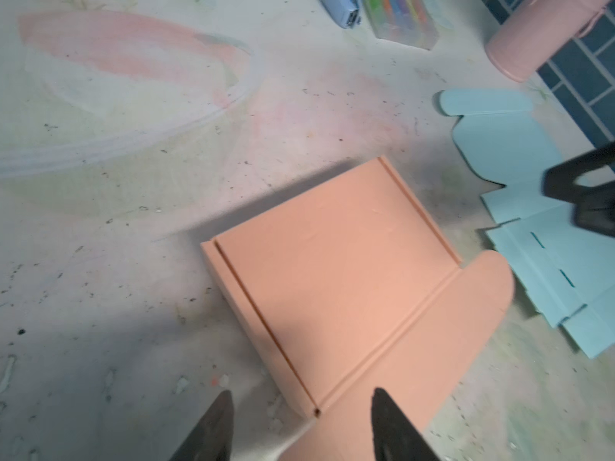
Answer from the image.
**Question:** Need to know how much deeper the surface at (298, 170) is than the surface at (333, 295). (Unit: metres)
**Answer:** 0.086

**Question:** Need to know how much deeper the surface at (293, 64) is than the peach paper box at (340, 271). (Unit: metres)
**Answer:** 0.137

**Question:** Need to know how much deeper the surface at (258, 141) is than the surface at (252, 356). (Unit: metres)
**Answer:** 0.076

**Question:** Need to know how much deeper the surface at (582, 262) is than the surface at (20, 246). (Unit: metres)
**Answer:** 0.166

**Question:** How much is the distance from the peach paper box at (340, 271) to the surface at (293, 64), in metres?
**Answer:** 0.240

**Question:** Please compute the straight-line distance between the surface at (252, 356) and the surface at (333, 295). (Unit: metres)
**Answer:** 0.065

